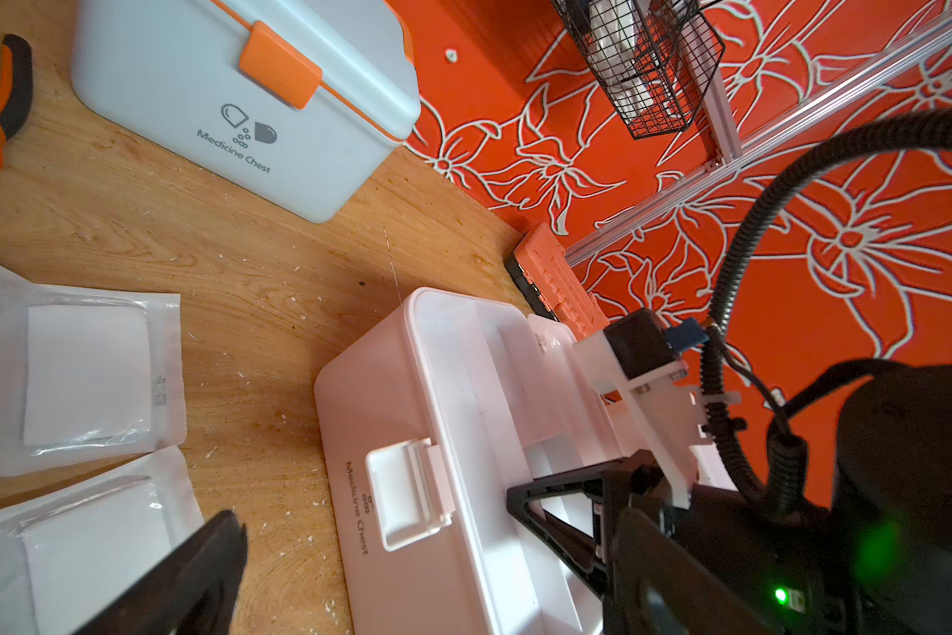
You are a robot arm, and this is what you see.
Gripper-frame vertical error to the pale pink kit at column 394, row 600? Give it in centimeters. Just the number. Positive means down. 15.5
Should the end effector go left or right so it's aligned with the pale pink kit at column 394, row 600? left
Along the approach vector, what's the offset from the TCP to the pale pink kit at column 394, row 600? Give it in centimeters. Just the number. 6.6
